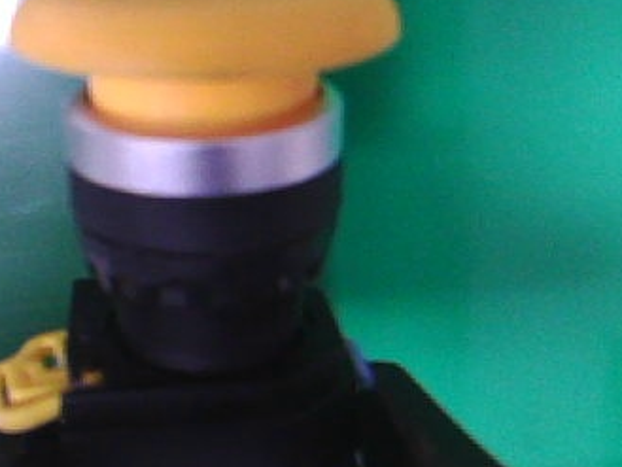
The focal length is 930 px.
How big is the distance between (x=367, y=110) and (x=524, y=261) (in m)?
0.057

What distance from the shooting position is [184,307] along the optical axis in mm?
91

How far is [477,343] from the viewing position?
204 millimetres

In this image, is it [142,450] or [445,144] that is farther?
[445,144]

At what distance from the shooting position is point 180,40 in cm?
8.2

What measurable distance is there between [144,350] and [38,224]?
0.129 ft

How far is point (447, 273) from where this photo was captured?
0.641ft

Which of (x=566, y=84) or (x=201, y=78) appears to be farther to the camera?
(x=566, y=84)

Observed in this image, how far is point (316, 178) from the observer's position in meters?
0.091

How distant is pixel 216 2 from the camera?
8.5cm

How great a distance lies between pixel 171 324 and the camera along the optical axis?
0.092 m

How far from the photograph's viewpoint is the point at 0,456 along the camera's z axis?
3.53 inches

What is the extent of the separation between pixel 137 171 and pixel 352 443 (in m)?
0.041

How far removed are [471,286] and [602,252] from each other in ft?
0.092

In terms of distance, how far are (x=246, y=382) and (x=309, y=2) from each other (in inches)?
1.53

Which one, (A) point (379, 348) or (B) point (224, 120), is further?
(A) point (379, 348)

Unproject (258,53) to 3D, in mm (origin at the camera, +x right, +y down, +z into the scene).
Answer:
(-5, -16, 84)

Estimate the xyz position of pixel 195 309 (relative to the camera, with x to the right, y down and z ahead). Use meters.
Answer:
(-0.011, 0.007, 0.091)

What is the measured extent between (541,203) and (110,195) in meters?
0.128

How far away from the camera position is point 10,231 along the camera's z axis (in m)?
0.130

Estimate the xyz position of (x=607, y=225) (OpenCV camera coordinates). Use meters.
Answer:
(0.061, -0.002, 0.201)

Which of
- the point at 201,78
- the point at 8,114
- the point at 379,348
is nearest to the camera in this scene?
the point at 201,78

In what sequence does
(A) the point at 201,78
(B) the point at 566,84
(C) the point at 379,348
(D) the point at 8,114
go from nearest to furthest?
(A) the point at 201,78
(D) the point at 8,114
(C) the point at 379,348
(B) the point at 566,84
